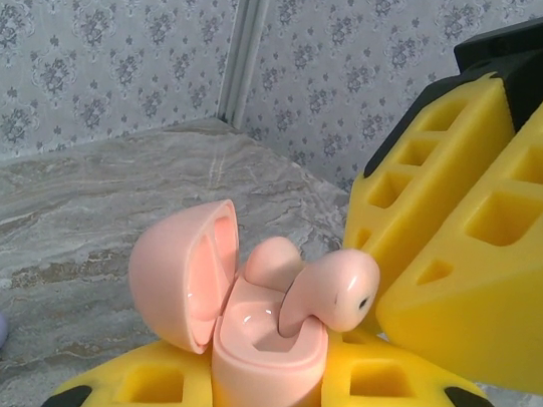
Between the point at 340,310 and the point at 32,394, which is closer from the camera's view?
the point at 340,310

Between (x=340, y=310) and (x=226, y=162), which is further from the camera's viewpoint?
(x=226, y=162)

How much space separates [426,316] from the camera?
6.1 centimetres

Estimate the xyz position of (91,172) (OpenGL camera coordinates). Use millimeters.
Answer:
(-243, 41, -520)

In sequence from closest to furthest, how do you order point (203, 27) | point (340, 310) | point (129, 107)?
point (340, 310)
point (129, 107)
point (203, 27)

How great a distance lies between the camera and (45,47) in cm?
48.7

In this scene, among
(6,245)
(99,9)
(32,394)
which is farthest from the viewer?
(99,9)

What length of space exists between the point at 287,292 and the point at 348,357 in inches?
0.58

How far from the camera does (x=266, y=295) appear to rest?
0.240ft

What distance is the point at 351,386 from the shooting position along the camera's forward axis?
64 mm

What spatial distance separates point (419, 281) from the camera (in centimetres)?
6.3

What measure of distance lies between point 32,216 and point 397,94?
0.550 meters

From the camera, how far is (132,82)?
2.042ft

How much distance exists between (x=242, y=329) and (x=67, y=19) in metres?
0.564

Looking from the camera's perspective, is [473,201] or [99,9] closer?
[473,201]

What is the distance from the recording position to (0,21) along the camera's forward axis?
43.2 cm

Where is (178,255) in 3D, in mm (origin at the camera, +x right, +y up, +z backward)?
(-14, -8, -60)

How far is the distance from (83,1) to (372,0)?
1.398 feet

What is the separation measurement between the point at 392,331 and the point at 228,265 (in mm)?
32

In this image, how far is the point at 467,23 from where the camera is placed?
552 mm

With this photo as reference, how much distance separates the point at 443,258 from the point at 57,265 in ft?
1.322

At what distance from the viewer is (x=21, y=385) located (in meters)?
0.285

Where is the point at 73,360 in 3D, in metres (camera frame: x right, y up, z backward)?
(-0.160, -0.127, -0.311)
